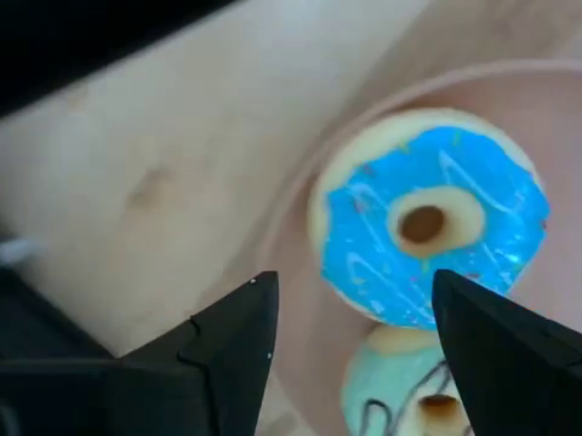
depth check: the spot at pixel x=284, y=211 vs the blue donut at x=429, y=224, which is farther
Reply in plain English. The spot at pixel x=284, y=211 is deeper.
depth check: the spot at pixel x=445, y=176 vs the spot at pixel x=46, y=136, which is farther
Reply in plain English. The spot at pixel x=46, y=136 is deeper.
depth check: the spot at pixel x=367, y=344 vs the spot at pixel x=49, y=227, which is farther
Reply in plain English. The spot at pixel x=49, y=227 is deeper.
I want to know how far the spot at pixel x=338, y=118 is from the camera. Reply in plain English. I'd estimate 15.8 centimeters.
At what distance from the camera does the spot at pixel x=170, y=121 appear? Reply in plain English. Approximately 17.7 centimeters.
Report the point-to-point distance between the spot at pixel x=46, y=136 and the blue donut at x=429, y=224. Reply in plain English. roughly 18.0 centimeters
